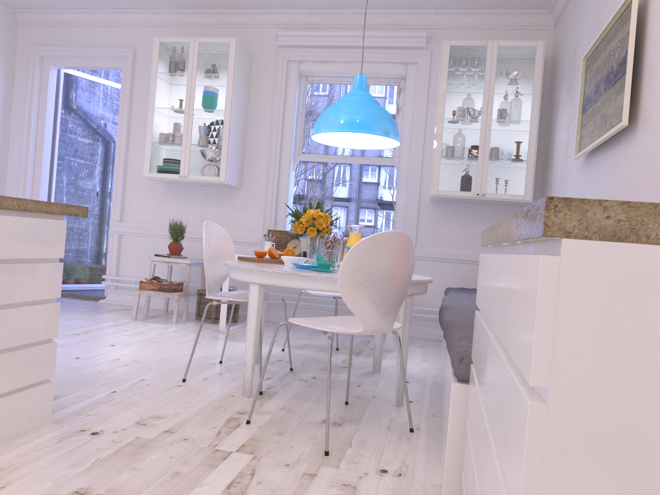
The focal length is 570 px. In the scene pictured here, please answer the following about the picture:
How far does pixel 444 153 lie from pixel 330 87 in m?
1.42

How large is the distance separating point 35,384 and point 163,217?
3622 mm

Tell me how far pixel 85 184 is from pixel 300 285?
475 cm

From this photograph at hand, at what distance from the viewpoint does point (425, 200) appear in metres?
5.16

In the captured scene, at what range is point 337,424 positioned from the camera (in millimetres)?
2453

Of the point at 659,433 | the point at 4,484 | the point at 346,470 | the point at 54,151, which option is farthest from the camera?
the point at 54,151

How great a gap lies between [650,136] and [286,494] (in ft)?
6.55

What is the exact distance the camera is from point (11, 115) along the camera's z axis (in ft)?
19.7

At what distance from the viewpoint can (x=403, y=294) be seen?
236 cm

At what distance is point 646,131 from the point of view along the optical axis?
2.42m

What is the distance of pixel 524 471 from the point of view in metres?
0.63

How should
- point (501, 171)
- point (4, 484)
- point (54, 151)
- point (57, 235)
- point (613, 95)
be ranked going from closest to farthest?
point (4, 484) < point (57, 235) < point (613, 95) < point (501, 171) < point (54, 151)

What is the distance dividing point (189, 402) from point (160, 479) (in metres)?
0.83

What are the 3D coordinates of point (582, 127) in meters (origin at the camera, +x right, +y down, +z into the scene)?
(1.47, -0.70, 3.32)

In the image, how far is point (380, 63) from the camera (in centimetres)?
529

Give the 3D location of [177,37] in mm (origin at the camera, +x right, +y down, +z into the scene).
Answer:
(-1391, -1914, 5215)

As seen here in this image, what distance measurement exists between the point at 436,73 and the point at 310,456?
400 centimetres

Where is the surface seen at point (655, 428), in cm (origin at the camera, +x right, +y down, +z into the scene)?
(35, 19, 61)

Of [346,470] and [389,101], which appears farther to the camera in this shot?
[389,101]

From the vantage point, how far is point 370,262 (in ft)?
7.11

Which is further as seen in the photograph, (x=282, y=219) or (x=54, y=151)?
(x=54, y=151)

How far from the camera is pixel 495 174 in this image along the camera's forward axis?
467cm

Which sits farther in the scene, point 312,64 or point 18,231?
point 312,64
